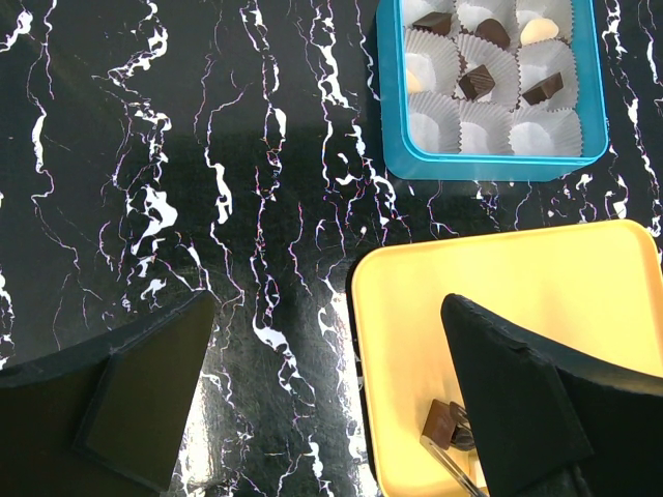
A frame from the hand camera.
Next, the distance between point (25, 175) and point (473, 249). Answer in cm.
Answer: 38.3 cm
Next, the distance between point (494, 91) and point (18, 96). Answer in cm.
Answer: 41.5 cm
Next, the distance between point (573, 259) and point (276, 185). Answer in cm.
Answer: 29.0 cm
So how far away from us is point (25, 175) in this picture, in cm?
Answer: 31.9 cm
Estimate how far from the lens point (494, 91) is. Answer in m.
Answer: 0.382 m
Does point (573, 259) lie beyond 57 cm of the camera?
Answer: no
